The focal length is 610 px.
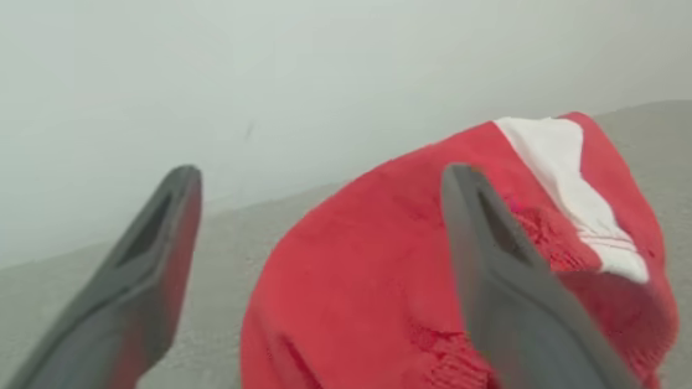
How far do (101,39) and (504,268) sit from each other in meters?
0.49

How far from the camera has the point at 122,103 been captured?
0.53 metres

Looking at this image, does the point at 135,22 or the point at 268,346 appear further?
the point at 135,22

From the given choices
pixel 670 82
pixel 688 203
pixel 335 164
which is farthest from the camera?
pixel 670 82

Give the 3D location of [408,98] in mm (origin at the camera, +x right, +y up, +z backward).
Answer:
(71, 104, -659)

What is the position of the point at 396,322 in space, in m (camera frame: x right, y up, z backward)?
(0.018, -0.045, -0.216)

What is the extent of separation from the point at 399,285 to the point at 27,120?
40.4cm

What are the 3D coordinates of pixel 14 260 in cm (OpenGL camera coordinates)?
(-29.9, -6.1, -53.5)

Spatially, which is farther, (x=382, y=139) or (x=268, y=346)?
(x=382, y=139)

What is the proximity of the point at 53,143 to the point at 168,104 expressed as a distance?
0.340 feet

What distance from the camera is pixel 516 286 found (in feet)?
0.28

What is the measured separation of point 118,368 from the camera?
7.4 cm

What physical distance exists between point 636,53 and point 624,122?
0.25m

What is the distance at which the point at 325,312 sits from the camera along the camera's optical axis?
23.1 cm

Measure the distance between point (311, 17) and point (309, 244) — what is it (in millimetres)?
364

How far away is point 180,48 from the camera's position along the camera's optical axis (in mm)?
528

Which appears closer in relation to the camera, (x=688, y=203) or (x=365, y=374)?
(x=365, y=374)

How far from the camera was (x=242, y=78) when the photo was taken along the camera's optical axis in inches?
22.26

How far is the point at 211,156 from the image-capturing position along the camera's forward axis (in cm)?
58.1

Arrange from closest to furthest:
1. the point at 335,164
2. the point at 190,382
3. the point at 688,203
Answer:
the point at 190,382 < the point at 688,203 < the point at 335,164

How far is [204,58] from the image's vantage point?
21.29 inches

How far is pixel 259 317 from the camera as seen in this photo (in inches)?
9.55

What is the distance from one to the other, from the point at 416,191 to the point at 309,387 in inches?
3.45
